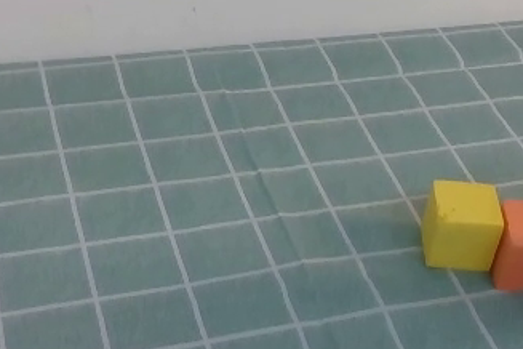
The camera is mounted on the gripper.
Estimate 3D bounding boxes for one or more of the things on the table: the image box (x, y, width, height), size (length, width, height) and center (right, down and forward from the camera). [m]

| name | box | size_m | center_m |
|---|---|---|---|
| yellow block | [422, 181, 82, 90] | [0.039, 0.031, 0.039] | [0.107, 0.032, 0.535] |

